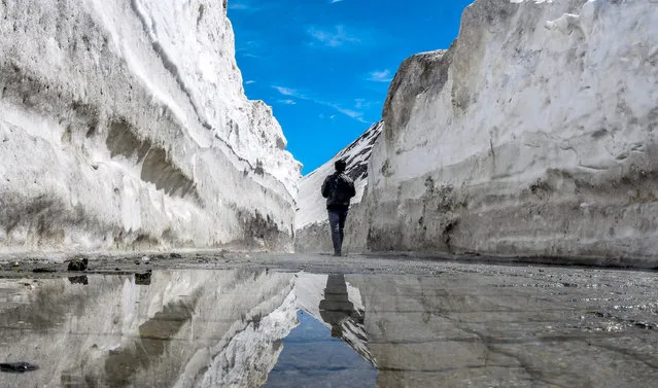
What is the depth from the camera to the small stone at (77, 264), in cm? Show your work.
Opposite edges: (67, 264), (88, 264)
Actual size across the line of sight ≈ 12.3 cm
Size in the image = 88 − 67 = 21 px
Focal length ≈ 500 px
Depth = focal length × actual size ÷ size in the image = 500 × 12.3 ÷ 21 = 292.9 cm
